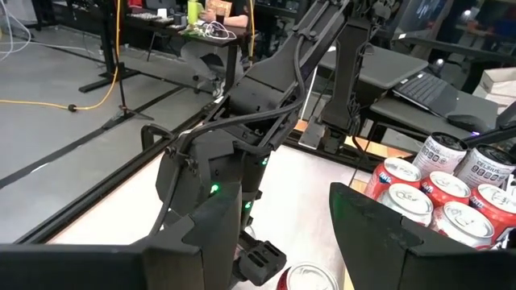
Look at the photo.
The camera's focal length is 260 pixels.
Filling the blank in 'the red can at pixel <492, 200> is to the ___ of the silver can at pixel <401, 197>', which word makes it false, right or left?
Left

If this photo is mirrored horizontally, which side of the red can at pixel <492, 200> will the silver can at pixel <401, 197> be on, right or left?
Right

